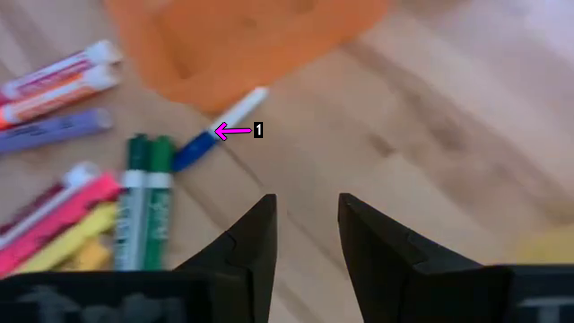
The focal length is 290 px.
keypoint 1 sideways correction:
Left by 2.4 in.
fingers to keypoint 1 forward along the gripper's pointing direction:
4.5 in.
